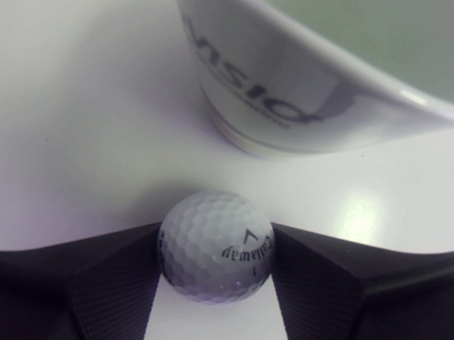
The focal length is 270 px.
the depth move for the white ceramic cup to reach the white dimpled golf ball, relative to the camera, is farther
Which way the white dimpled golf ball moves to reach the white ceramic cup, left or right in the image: right.
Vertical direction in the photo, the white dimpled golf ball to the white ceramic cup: up.
